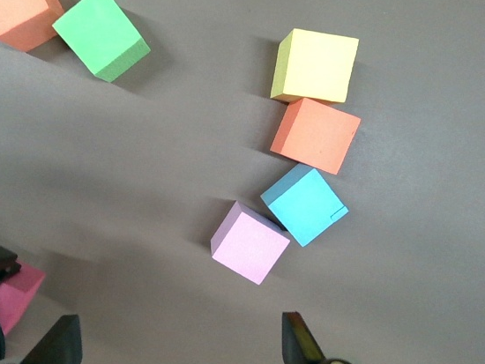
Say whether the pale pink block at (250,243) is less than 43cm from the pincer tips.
yes
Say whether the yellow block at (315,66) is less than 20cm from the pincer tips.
no
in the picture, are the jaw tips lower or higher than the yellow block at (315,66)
lower
